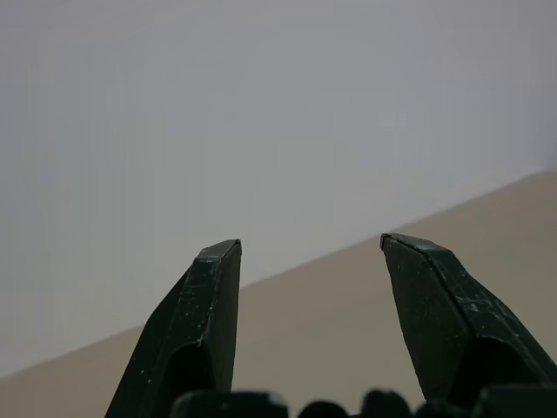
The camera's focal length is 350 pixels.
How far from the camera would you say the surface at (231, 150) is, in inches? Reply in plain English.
The camera's distance to the surface at (231, 150) comes out to 22.8in.
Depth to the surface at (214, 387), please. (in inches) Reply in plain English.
In camera coordinates, the surface at (214, 387) has a depth of 2.5in.
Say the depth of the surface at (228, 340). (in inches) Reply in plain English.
From where the picture was taken, the surface at (228, 340) is about 3.0in away.
